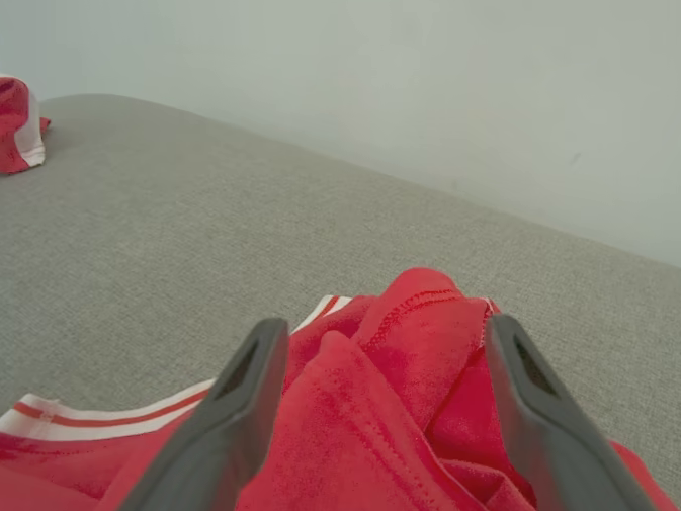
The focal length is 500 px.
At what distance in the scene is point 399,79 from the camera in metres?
0.537

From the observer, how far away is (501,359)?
0.090 m

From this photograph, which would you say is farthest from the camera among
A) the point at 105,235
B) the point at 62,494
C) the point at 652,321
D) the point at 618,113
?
the point at 618,113

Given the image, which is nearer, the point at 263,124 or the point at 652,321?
the point at 652,321

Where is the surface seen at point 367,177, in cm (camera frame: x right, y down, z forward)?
(2.4, -6.3, 41.5)

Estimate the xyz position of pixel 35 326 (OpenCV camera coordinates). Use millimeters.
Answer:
(-160, 38, 276)

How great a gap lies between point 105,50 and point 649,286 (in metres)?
0.806

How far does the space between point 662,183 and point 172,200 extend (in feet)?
1.356

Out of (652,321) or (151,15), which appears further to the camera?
(151,15)

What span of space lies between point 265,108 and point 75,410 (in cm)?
51.1

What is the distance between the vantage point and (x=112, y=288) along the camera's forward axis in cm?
29.5

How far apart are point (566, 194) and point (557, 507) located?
0.471 metres

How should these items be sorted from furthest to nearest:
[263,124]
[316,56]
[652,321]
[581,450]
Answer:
[263,124] → [316,56] → [652,321] → [581,450]

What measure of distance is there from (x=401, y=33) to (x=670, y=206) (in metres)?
0.310

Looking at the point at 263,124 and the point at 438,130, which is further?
the point at 263,124

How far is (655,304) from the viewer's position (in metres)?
0.274

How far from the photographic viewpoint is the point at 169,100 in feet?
2.533

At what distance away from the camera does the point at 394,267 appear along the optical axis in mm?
301

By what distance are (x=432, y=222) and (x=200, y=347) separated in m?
0.183

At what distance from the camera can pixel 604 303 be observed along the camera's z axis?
0.896 feet

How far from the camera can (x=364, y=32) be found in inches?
21.19

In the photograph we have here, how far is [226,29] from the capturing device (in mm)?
648

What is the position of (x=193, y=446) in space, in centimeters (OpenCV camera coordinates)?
(-2.3, 3.0, 7.6)
